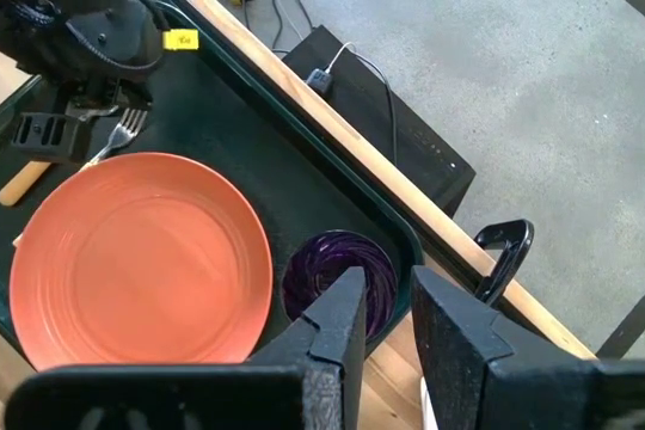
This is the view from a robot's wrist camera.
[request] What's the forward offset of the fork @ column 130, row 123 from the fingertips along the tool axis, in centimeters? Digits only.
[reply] 32.7
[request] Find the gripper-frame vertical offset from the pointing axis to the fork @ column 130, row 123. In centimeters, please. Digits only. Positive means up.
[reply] 0.3
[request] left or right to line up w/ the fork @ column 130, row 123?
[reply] left
